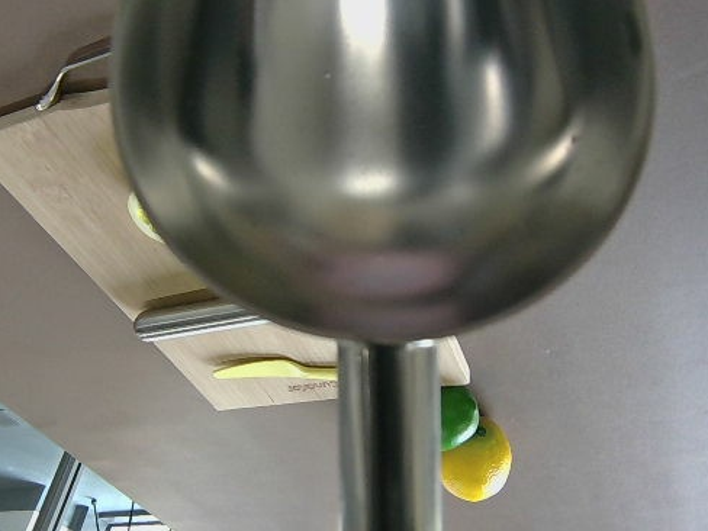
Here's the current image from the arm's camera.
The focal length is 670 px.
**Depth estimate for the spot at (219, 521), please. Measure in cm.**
About 86.7 centimeters from the camera.

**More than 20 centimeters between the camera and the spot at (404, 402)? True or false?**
false

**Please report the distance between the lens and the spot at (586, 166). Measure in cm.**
Looks like 10.5 centimeters.

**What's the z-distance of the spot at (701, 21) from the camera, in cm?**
About 32.4 centimeters from the camera.

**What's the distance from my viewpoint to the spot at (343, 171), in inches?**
3.6 inches from the camera.

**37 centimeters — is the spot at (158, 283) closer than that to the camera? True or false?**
false

